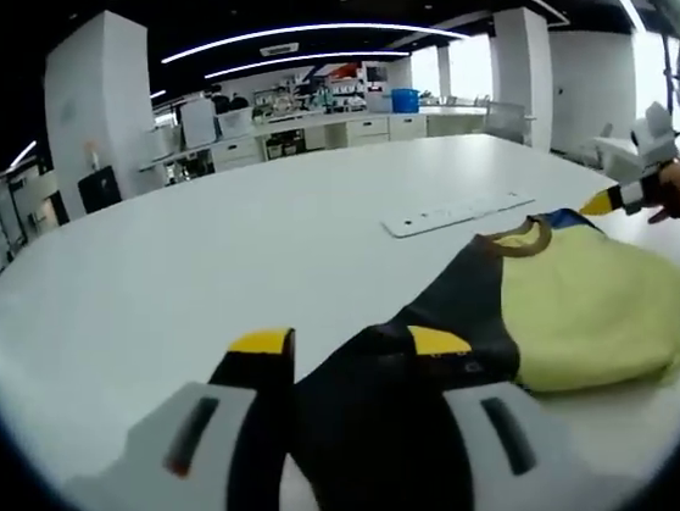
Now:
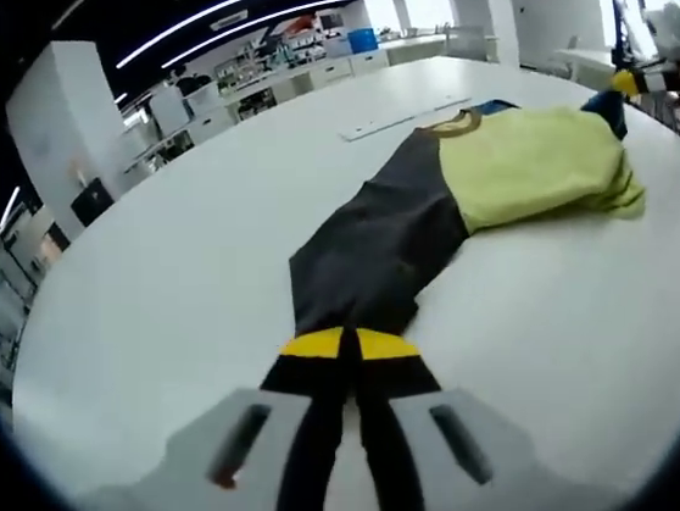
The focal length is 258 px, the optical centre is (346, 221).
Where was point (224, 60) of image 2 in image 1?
[265, 88]
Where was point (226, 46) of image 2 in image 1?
[270, 75]
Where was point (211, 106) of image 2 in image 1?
[241, 132]
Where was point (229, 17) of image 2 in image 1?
[280, 46]
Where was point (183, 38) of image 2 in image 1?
[232, 54]
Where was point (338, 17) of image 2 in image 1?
[383, 71]
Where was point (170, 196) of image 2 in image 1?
[165, 232]
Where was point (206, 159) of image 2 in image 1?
[217, 197]
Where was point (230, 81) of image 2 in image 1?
[266, 110]
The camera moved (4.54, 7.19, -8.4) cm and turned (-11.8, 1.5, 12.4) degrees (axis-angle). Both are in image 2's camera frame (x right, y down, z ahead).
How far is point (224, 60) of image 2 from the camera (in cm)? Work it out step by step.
Same point in image 1: (265, 88)
Lens distortion: too large to triangulate
Estimated depth ≈ 500.5 cm
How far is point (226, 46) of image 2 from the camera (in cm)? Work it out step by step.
Same point in image 1: (270, 75)
Lens distortion: too large to triangulate
Estimated depth ≈ 481.5 cm
